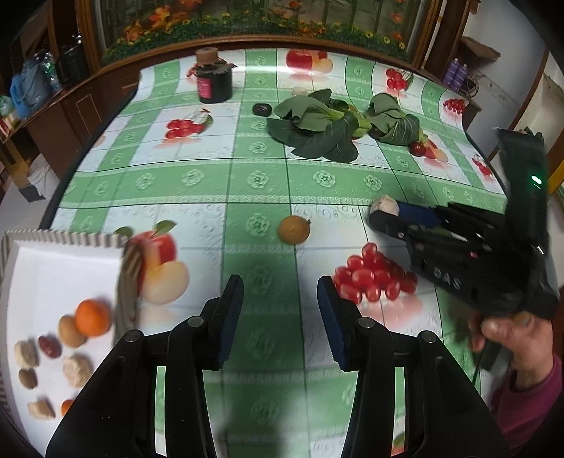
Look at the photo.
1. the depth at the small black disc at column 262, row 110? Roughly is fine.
264 millimeters
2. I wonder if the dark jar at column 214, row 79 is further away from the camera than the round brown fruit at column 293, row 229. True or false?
true
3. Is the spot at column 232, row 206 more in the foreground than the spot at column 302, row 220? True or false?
false
